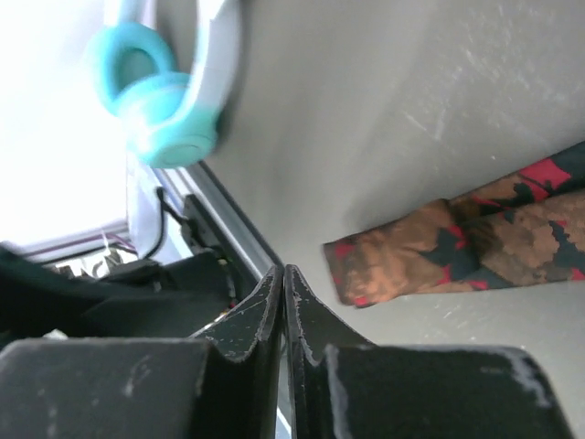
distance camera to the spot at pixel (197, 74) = 25.0 cm
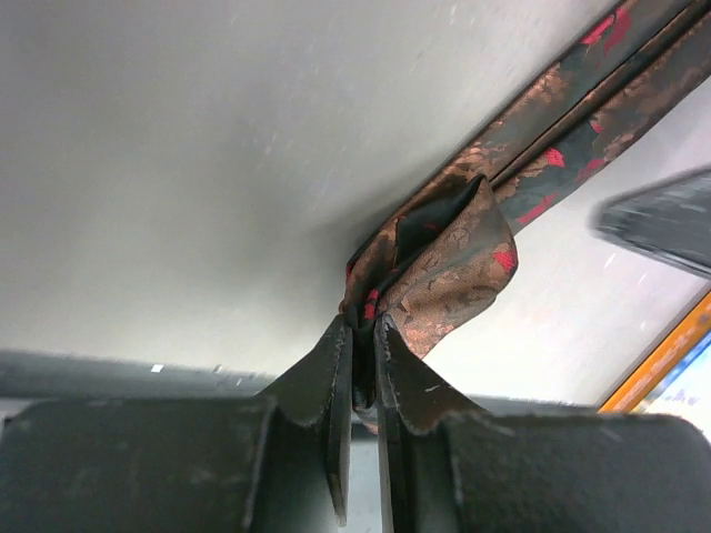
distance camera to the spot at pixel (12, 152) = 10.0 cm
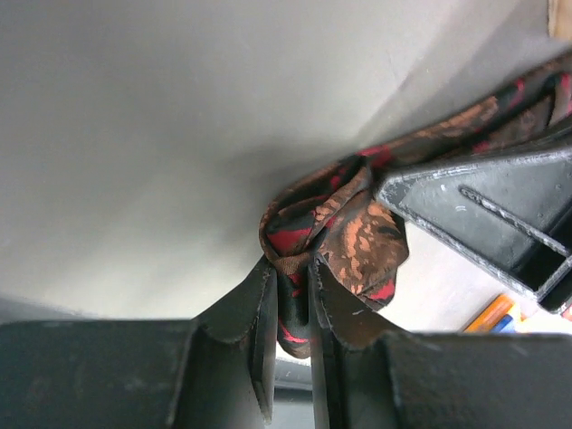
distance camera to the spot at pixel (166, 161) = 12.3 cm
